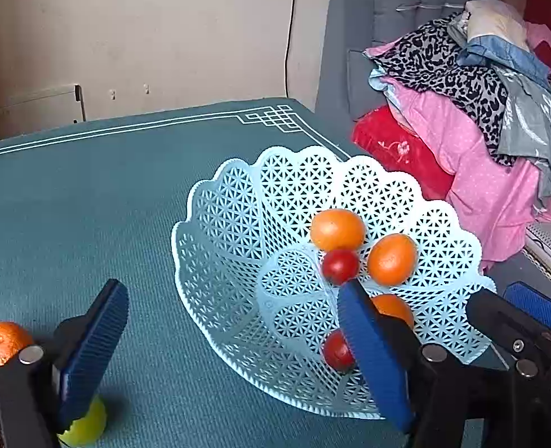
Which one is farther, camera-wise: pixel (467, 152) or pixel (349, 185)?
pixel (467, 152)
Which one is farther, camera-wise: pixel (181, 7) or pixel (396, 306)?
pixel (181, 7)
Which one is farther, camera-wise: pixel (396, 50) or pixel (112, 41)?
pixel (396, 50)
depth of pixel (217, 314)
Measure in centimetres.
19.1 cm
